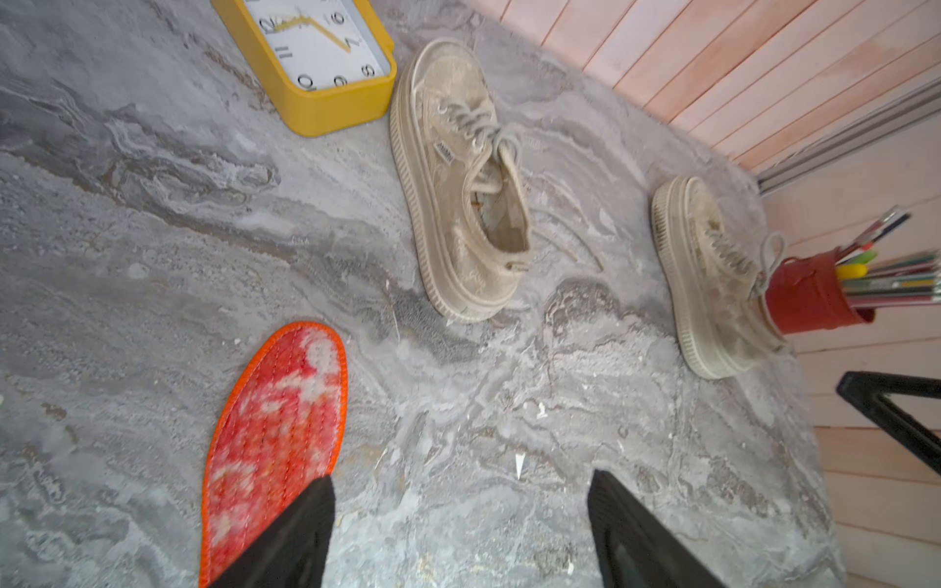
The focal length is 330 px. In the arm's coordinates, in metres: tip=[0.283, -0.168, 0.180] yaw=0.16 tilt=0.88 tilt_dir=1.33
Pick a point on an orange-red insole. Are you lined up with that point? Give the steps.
Orange-red insole: pixel (279, 429)
Going straight down, the gripper lands at: (363, 444)
Gap right in the image: about -0.055 m
Gap up in the image: about 0.011 m
Image right, in the arm's axes = (cos(yaw), sin(yaw)) = (cos(0.16), sin(0.16)) = (0.987, 0.159)
Image up, in the arm's axes = (-sin(yaw), cos(yaw)) = (-0.159, 0.987)
Move = gap right * image right + gap up * image up = -0.055 * (0.987, 0.159) + 0.011 * (-0.159, 0.987) = (-0.056, 0.002) m
New position = tip + move = (0.283, -0.168) + (-0.056, 0.002) = (0.227, -0.166) m
Distance to move = sqrt((-0.056)^2 + 0.002^2) = 0.056 m
Lined up (within 0.02 m)? 0.056 >= 0.02, so no
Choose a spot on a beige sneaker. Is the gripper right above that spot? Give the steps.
Beige sneaker: pixel (456, 152)
Going straight down, the gripper lands at: (363, 444)
Gap right in the image: about 0.037 m
Gap up in the image: about 0.195 m
Image right, in the arm's axes = (cos(yaw), sin(yaw)) = (cos(0.16), sin(0.16)) = (0.987, 0.159)
Image up, in the arm's axes = (-sin(yaw), cos(yaw)) = (-0.159, 0.987)
Move = gap right * image right + gap up * image up = 0.037 * (0.987, 0.159) + 0.195 * (-0.159, 0.987) = (0.006, 0.198) m
New position = tip + move = (0.283, -0.168) + (0.006, 0.198) = (0.289, 0.030) m
Distance to move = sqrt(0.006^2 + 0.198^2) = 0.198 m
Lined up (within 0.02 m)? 0.198 >= 0.02, so no
